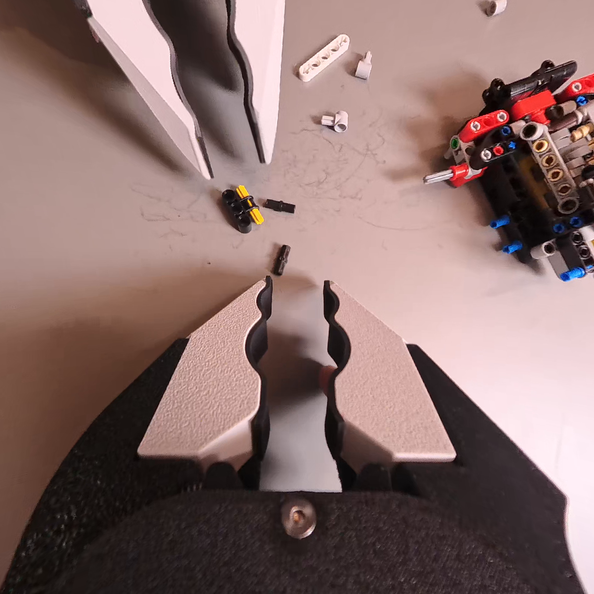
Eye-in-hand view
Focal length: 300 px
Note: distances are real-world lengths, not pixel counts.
How far apart, point to point, are pixel 260,306 and pixel 116,389? Answer: 9.2 cm
Between pixel 287,431 and pixel 339,296, what's closest to the camera? Answer: pixel 339,296
How far off is pixel 159,216 from pixel 149,352? Answer: 7.3 cm
Could you tell me how far apart pixel 287,431 and pixel 339,296 really are? Answer: 7.7 cm
How far off is pixel 74,306 from whoever took this picture? Answer: 15.3 cm
